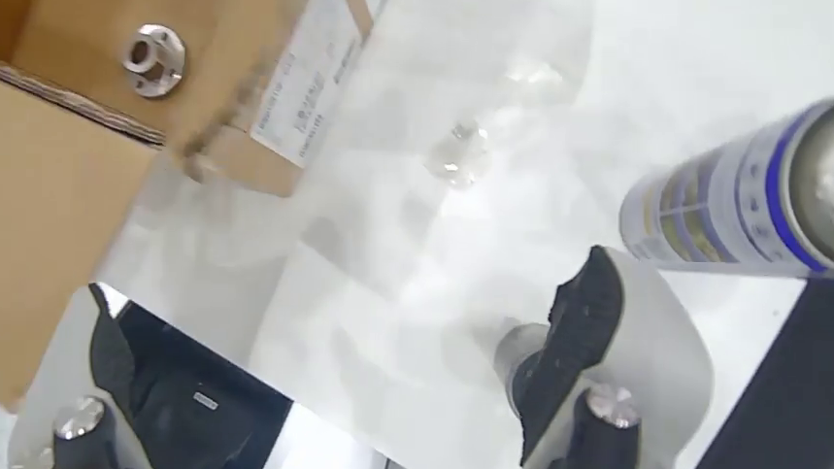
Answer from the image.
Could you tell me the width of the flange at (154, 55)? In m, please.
0.048 m
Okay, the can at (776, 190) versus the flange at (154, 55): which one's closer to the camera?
the can
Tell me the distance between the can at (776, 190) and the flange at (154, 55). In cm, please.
37.5 cm
